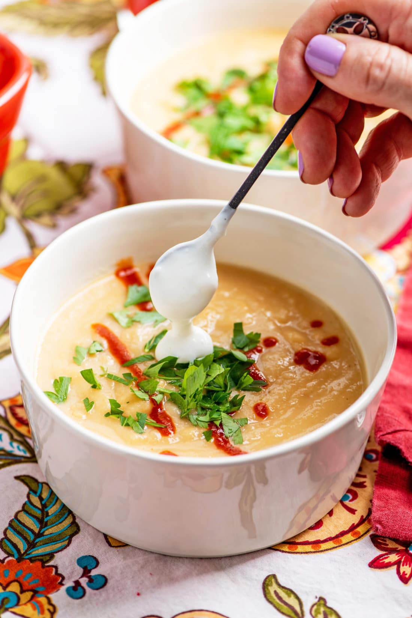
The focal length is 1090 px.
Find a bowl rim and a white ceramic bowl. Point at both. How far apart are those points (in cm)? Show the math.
Bowl rim: at (204, 462), depth ≈ 36.5 cm
White ceramic bowl: at (183, 481), depth ≈ 37.1 cm
Gap across the image ≈ 1.0 cm
Depth gap = 37.1 − 36.5 = 0.6 cm
Straight-line distance = √(gap across the image² + depth gap²) = √(1.0² + 0.6²) = 1.2 cm
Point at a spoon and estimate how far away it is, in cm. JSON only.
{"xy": [196, 256], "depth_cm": 42.3}
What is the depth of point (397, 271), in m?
0.538
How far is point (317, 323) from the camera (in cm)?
47.4
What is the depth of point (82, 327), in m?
0.464
